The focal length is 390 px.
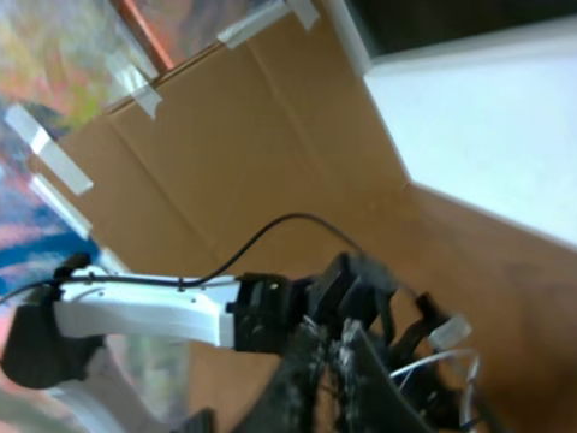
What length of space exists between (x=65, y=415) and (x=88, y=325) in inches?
39.32

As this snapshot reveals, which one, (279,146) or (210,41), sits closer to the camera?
(210,41)

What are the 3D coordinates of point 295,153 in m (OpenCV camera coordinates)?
(0.021, -0.176, 1.087)

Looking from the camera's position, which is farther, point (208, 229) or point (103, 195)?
point (208, 229)

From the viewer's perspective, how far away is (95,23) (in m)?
0.89

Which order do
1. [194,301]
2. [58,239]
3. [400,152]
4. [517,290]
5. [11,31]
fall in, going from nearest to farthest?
[194,301] < [517,290] < [11,31] < [58,239] < [400,152]

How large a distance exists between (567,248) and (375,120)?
2.010 feet

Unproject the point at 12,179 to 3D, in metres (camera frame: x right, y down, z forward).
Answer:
(-0.637, -0.086, 0.952)

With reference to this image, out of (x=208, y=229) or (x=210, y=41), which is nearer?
(x=210, y=41)

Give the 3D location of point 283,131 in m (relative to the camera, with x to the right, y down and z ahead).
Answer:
(-0.012, -0.230, 1.060)

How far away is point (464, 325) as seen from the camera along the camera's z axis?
40.4cm

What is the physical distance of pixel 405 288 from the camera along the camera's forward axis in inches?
31.63

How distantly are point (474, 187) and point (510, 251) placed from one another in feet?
0.63

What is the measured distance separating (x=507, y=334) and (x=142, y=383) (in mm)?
1025

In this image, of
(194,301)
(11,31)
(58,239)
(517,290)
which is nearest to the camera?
(194,301)

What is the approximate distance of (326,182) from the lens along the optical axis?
113.2 centimetres

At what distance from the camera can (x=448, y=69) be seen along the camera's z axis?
69.1 centimetres

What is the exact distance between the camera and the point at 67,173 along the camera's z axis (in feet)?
3.19

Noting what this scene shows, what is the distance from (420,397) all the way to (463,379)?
0.23 metres

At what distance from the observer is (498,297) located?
65.3 centimetres

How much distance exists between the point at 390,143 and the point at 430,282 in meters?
0.50

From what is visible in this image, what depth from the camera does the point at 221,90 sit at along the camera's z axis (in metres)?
0.99

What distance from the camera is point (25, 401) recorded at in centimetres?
112.4
